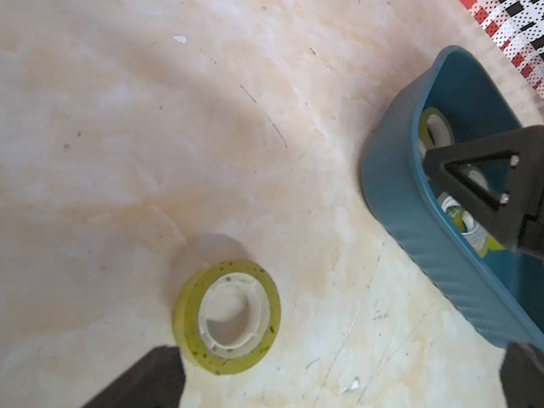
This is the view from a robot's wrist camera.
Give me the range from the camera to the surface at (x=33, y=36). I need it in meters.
About 0.175 m.

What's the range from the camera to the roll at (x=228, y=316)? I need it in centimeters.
The roll at (x=228, y=316) sits about 19.2 cm away.

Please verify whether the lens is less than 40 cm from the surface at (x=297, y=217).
yep

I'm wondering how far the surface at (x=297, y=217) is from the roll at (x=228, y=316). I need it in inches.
About 2.7 in.

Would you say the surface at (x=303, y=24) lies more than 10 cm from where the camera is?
yep

